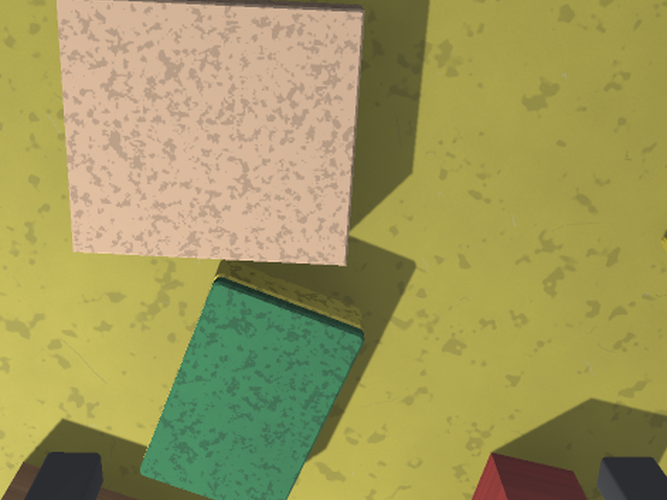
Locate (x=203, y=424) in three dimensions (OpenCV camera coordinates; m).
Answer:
(-0.051, 0.068, 0.291)

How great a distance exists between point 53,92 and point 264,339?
0.388 ft

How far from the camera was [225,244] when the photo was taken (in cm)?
25.9

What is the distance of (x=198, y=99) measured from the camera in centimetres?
24.1

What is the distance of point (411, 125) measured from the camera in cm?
27.5

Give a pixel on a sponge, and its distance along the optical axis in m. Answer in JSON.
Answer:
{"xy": [252, 390], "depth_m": 0.286}

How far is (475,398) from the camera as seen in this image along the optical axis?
318 mm

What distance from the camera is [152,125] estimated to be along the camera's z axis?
0.243 metres

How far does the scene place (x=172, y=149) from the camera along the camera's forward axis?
0.246m

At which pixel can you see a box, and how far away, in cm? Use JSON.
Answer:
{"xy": [210, 125], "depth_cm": 24.4}

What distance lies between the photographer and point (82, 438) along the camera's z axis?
0.322 metres

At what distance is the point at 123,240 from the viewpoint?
0.258 m

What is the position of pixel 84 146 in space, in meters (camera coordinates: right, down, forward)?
(-0.083, -0.034, 0.245)
